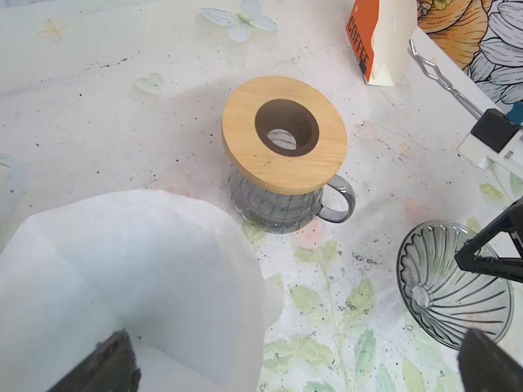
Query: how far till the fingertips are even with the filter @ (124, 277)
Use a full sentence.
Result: Only counting the approach direction, the filter @ (124, 277) is forward of the fingertip plane by 7.1 cm.
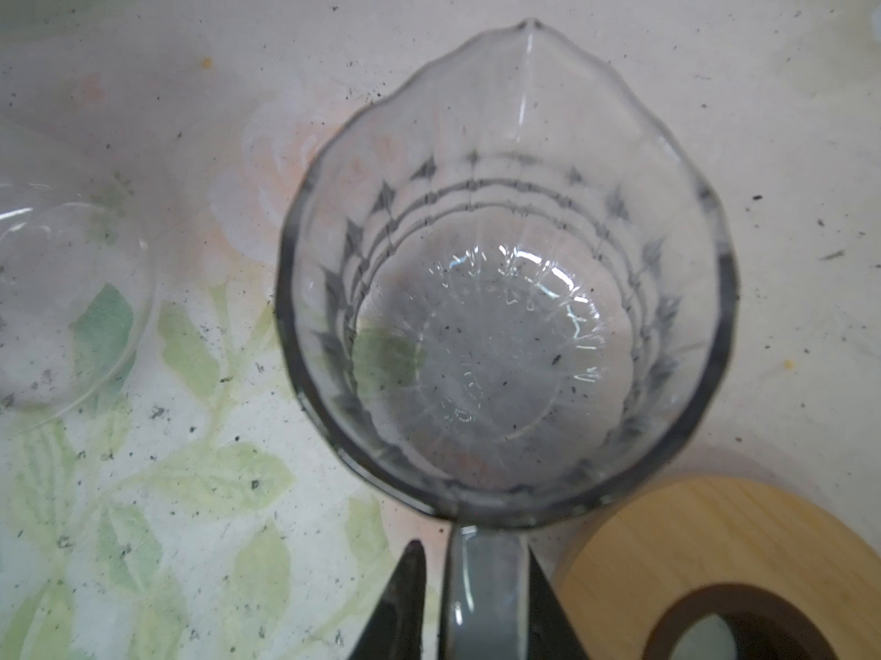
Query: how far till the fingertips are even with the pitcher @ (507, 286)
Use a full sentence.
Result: Only counting the approach direction, the pitcher @ (507, 286) is forward of the fingertip plane by 9.2 cm.
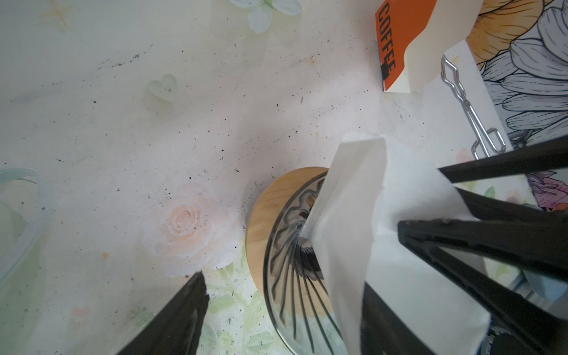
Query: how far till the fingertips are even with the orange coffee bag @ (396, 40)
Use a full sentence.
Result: Only counting the approach direction, the orange coffee bag @ (396, 40) is forward of the fingertip plane by 26.6 cm.
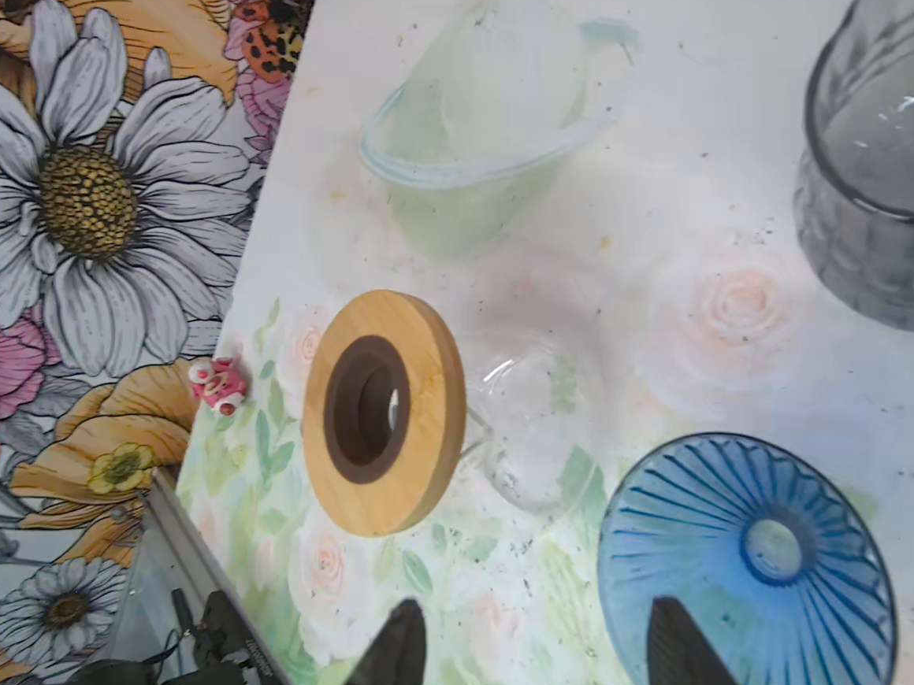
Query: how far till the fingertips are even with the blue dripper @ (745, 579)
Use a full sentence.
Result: Only counting the approach direction, the blue dripper @ (745, 579) is forward of the fingertip plane by 10.4 cm.
